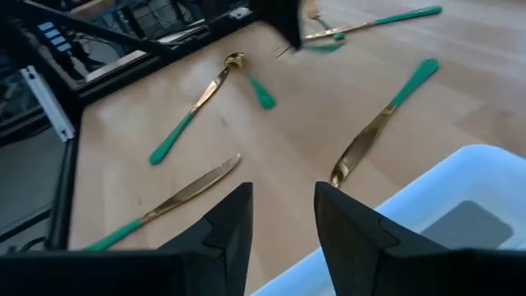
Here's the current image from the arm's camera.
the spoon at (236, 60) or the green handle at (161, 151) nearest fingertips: the green handle
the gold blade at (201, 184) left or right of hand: left
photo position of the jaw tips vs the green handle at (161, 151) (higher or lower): lower
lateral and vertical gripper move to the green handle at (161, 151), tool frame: left 15.3 centimetres, down 8.0 centimetres
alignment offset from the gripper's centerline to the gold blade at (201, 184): left 8.2 centimetres, down 9.3 centimetres
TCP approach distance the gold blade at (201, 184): 18.0 centimetres
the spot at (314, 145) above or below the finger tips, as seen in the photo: above
